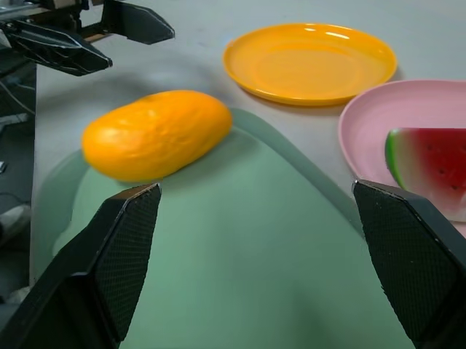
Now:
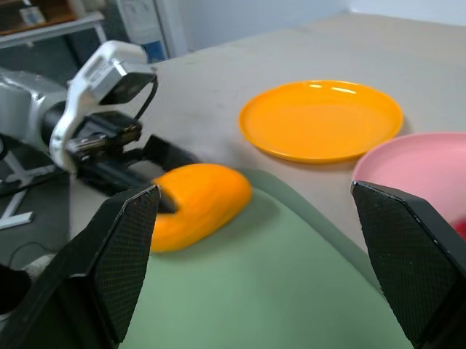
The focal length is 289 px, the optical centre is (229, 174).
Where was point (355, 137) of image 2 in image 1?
[345, 81]
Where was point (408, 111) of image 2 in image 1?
[402, 60]
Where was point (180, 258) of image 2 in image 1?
hidden
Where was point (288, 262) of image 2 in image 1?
[266, 198]
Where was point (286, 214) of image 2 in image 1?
[267, 152]
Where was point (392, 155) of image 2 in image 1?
[383, 99]
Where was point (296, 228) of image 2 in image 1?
[277, 166]
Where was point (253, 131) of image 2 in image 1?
[237, 70]
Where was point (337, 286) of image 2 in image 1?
[315, 223]
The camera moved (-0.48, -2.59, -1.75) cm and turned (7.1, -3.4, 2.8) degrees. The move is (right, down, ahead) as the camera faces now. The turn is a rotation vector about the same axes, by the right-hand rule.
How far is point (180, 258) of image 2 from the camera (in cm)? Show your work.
Match in image 1: hidden, so can't triangulate
Estimated depth ≈ 23.6 cm
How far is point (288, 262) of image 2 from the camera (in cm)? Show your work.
Match in image 1: (266, 198)
Lens distortion: small
Without the rotation = (266, 198) rotated by (-7.1, 3.4, -2.8) degrees = (286, 233)
Disparity in y = 233 - 262 = -29 px
Pixels from centre = 233 - 174 = 59 px
Depth = (focal length × move down - pixels from centre × move ahead) / disparity = (289 × (-2.59) - 59 × (-1.75)) / (-29) = (-748.51 - (-103.25)) / (-29) = -645.26 / (-29) = 22.3 cm
